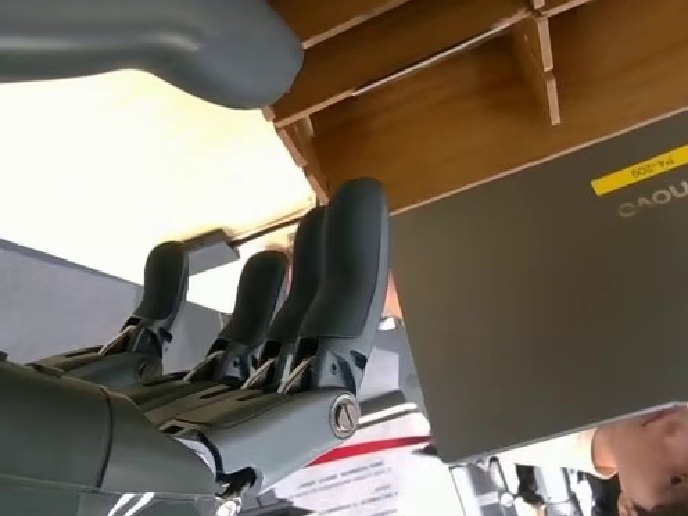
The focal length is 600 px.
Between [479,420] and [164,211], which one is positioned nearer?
[479,420]

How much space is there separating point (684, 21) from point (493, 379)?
0.206 m

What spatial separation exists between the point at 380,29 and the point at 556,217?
0.219 m

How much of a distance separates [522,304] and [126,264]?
358 millimetres

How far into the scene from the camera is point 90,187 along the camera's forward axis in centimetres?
42.7

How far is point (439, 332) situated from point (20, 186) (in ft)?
0.988

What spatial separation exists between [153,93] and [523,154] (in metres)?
0.229

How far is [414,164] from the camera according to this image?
265 millimetres

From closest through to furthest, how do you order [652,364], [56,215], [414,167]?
[414,167]
[652,364]
[56,215]

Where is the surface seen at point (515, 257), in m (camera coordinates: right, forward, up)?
(0.110, 0.397, 0.000)

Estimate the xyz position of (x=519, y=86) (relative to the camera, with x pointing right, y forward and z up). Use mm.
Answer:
(75, 266, 74)

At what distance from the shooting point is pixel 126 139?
1.288 feet

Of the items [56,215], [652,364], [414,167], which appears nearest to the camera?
[414,167]

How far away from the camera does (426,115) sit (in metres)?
0.273

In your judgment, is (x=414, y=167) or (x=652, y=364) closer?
(x=414, y=167)

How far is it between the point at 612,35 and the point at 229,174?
29.2cm

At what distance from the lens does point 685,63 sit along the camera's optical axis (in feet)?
0.826

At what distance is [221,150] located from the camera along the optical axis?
0.441m

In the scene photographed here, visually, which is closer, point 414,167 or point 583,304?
point 414,167

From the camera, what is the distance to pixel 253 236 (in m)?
0.569

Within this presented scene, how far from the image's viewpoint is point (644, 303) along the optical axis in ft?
1.151

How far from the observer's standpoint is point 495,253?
1.329ft

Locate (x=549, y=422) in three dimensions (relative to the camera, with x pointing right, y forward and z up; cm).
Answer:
(11.4, 33.8, -9.2)
